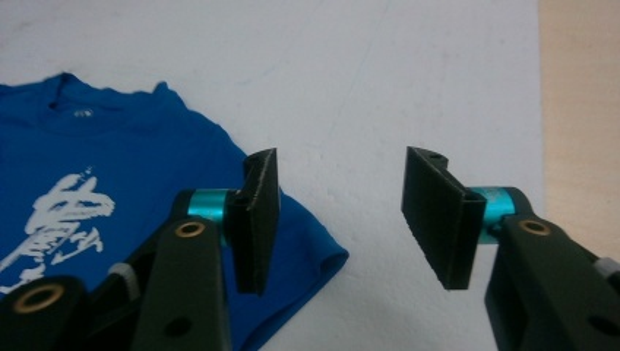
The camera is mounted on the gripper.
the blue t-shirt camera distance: 0.222 meters
